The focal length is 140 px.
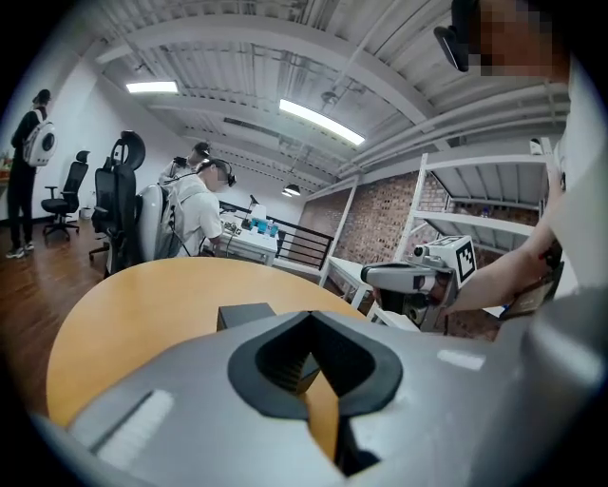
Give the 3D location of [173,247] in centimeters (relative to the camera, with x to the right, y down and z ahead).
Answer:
(-79.3, 3.6, 67.9)

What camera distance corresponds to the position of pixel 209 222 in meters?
0.831

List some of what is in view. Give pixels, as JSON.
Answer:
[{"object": "box", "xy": [245, 316]}]

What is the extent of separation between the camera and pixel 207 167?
852 mm

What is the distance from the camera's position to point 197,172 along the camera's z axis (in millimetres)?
848

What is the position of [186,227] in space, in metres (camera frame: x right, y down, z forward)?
(-0.746, -0.088, 0.746)

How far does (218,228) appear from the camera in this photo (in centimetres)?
89.2

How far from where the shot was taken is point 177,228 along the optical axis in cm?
70.2

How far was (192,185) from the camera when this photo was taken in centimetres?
74.2

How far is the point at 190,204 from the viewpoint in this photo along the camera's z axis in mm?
732

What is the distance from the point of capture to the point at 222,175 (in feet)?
3.013
